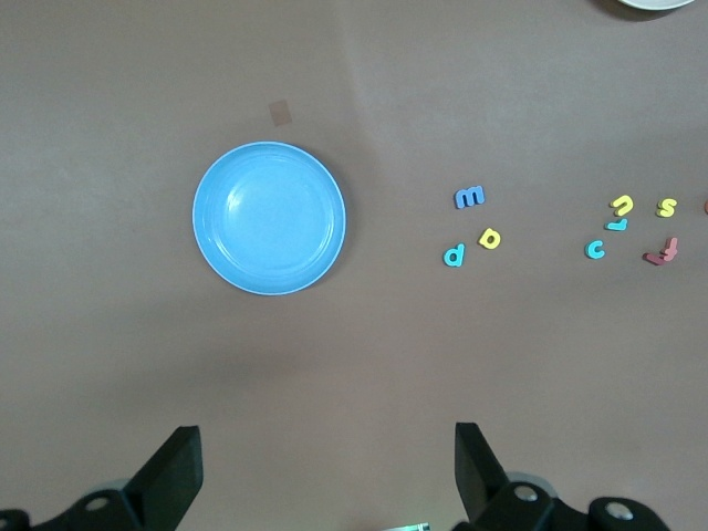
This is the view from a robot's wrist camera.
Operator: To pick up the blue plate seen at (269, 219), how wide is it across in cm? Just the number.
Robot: 19.8
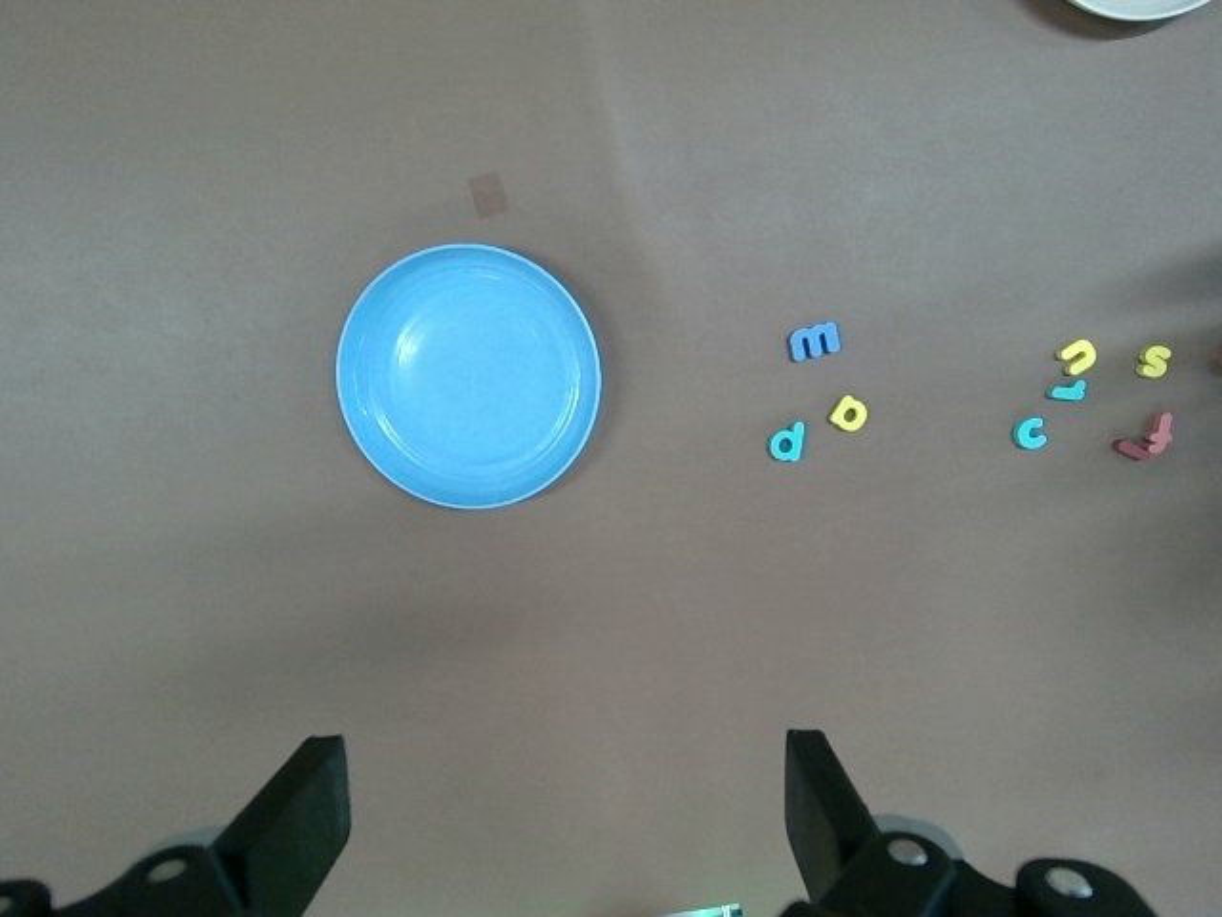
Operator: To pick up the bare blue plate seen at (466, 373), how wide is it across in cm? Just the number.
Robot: 19.8
